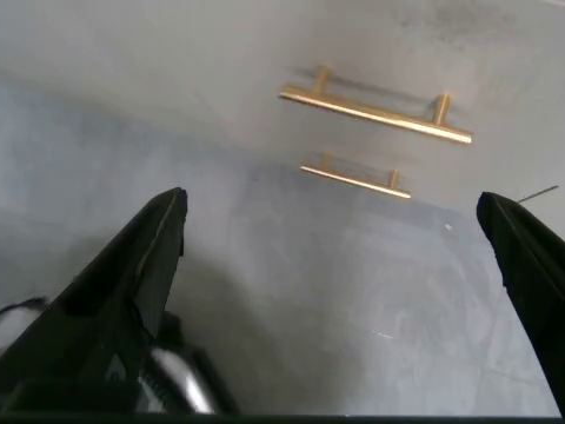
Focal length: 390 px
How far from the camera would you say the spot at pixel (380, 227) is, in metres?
0.651 m
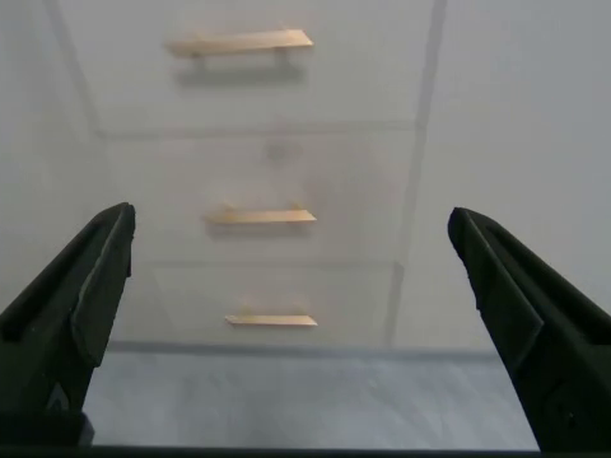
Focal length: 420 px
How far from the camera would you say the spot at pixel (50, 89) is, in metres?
0.461 m
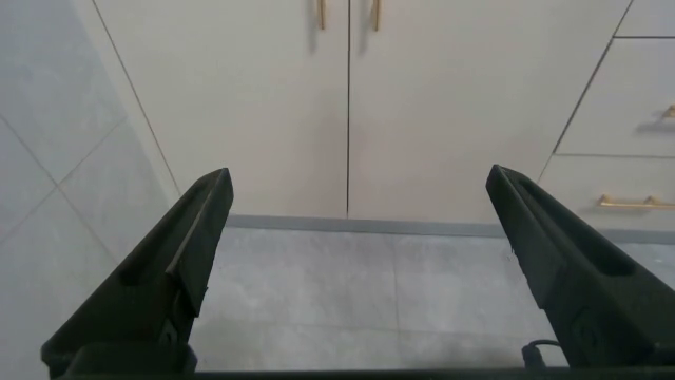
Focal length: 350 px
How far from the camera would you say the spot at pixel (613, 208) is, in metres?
0.728 m
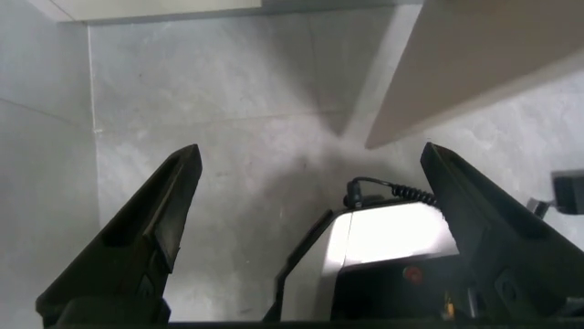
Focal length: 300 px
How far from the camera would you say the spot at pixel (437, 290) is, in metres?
0.494 m
